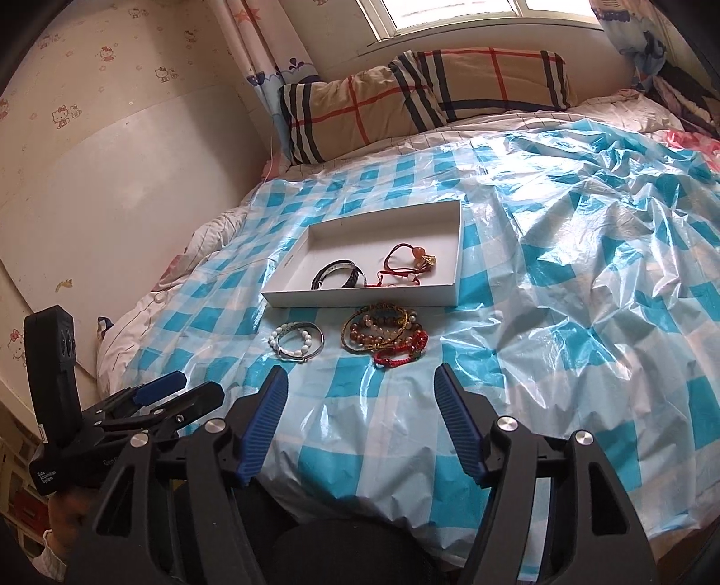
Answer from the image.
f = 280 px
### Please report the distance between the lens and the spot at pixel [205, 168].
0.970 m.

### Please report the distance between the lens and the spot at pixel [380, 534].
0.138 m.

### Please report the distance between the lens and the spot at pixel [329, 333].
0.339 m.

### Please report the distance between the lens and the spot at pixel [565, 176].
0.355 m.

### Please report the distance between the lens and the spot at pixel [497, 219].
0.356 m.

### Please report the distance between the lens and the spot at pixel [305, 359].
0.317 m.

